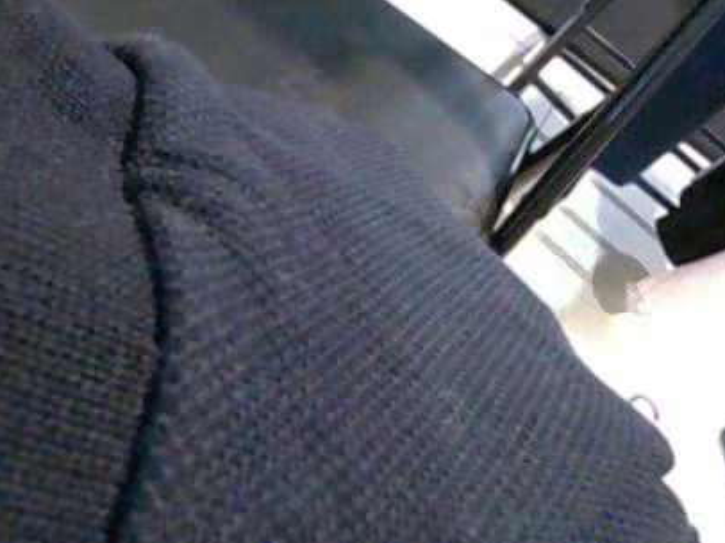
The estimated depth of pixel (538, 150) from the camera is 0.67 m.
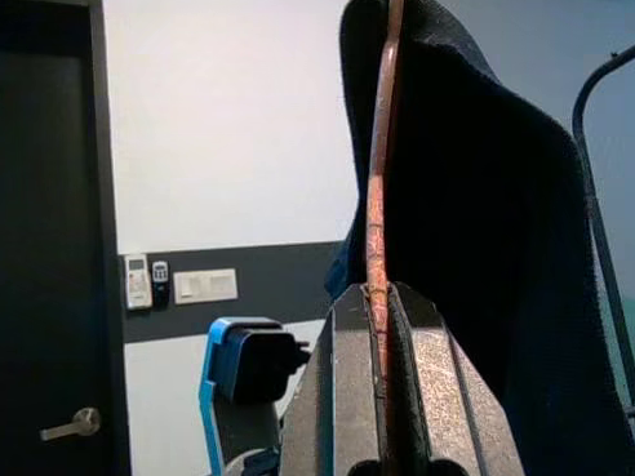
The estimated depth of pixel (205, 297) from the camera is 1.20 m.
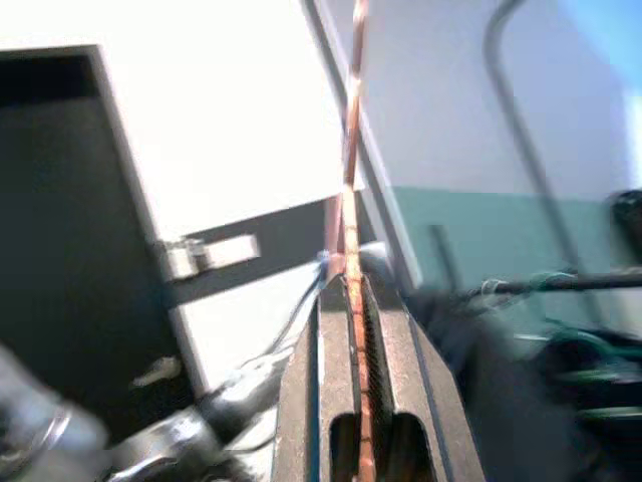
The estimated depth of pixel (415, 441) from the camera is 0.07 m.
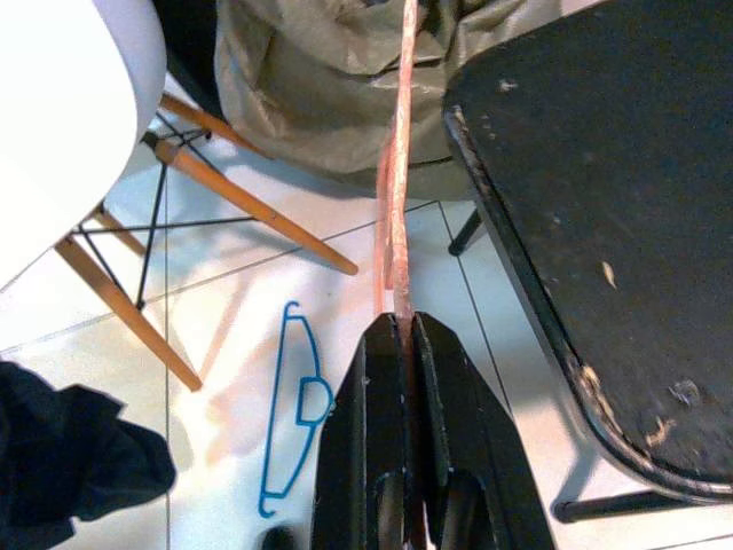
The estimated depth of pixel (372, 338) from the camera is 0.09 m.
